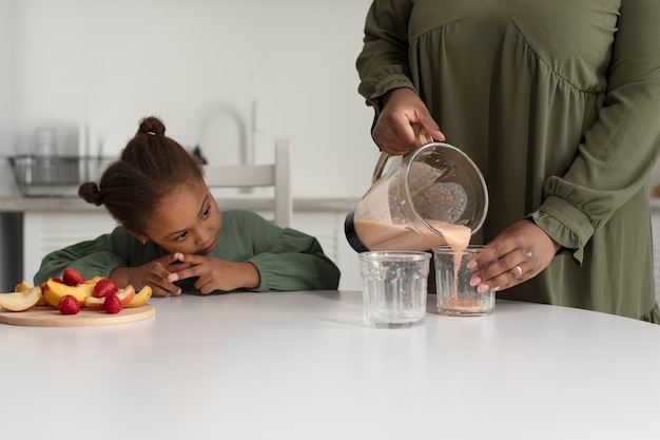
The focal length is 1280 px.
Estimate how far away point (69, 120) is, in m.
3.811
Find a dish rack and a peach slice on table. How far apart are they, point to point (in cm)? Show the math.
Dish rack: at (55, 174), depth ≈ 366.3 cm
Peach slice on table: at (64, 290), depth ≈ 170.3 cm
Difference in the image plane ≈ 48.9 cm
Depth difference = 366.3 − 170.3 = 196.0 cm
Total distance = √(difference in the image plane² + depth difference²) = √(48.9² + 196.0²) = 202.0 cm
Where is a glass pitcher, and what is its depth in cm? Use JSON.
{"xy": [420, 202], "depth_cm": 168.6}
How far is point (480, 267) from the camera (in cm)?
166.1
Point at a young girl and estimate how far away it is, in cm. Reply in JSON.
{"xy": [183, 232], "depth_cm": 204.0}
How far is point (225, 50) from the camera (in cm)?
388.5
